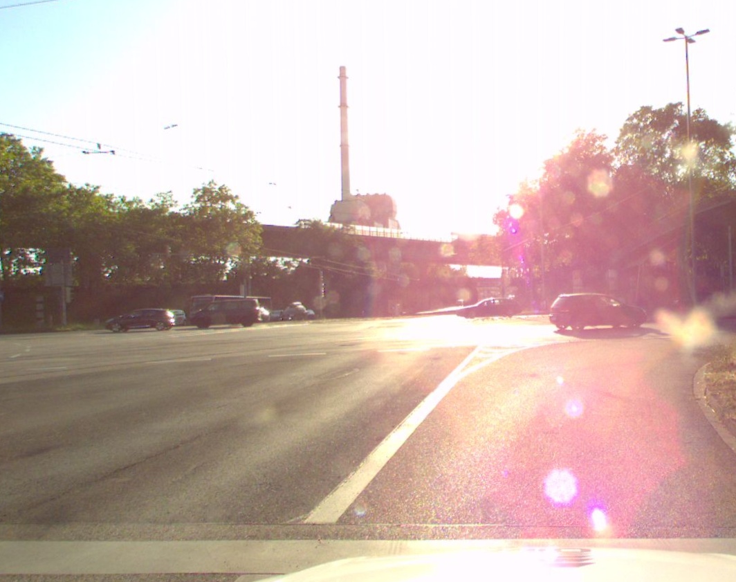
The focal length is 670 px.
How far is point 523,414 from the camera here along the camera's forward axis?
328 inches

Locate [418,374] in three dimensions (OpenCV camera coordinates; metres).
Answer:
(1.13, 1.64, 13.50)

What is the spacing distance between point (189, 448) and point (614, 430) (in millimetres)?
4519

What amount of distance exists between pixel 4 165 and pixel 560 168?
53.3m

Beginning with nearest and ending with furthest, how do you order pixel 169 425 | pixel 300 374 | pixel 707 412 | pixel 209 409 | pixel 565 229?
pixel 707 412 → pixel 169 425 → pixel 209 409 → pixel 300 374 → pixel 565 229

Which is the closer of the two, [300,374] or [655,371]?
[655,371]

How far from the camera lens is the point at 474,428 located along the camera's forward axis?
25.2 ft

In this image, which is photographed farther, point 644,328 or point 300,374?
point 644,328

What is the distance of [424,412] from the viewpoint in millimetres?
8828

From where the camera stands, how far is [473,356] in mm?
16748

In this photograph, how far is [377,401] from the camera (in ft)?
33.3

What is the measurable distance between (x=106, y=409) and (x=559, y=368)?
790 centimetres

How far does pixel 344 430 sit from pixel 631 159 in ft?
239

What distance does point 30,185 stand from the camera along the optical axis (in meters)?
68.3

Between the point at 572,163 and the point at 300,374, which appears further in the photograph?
the point at 572,163

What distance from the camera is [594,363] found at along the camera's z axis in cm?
1376

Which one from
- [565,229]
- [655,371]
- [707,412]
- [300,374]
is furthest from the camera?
[565,229]

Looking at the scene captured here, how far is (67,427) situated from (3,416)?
1.74m

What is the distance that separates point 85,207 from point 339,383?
214ft

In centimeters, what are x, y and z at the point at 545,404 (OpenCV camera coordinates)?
(250, 156, 899)

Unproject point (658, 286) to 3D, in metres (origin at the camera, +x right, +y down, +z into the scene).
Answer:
(32.67, -0.53, 69.93)

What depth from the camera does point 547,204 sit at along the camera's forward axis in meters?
75.3

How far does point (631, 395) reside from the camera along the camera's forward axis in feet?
31.0
